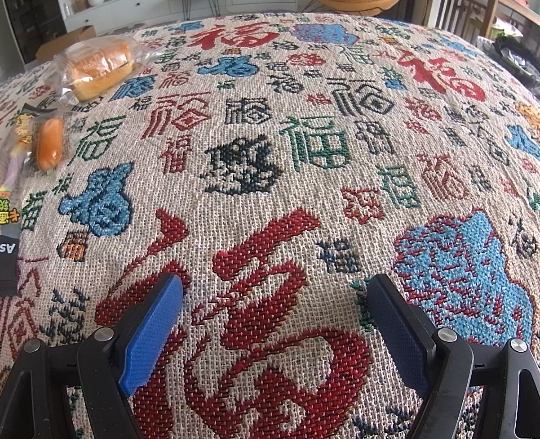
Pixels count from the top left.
The camera is separated from point x=344, y=229 by 14cm.
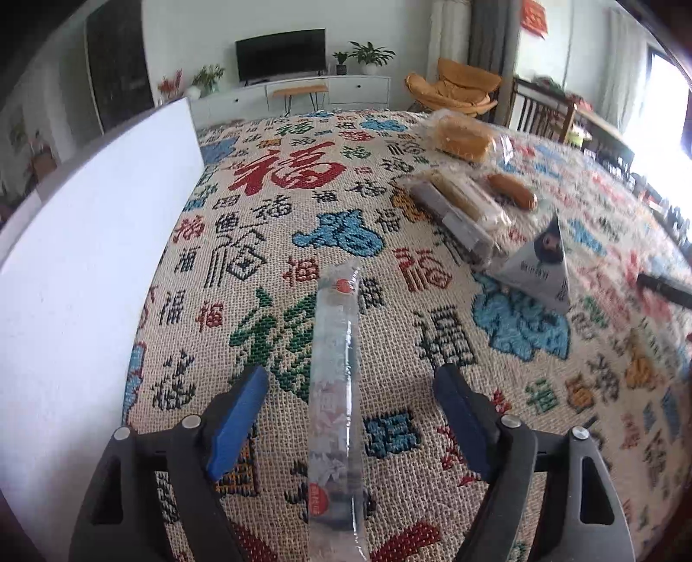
The camera is separated from point x=558, y=253 by 12cm.
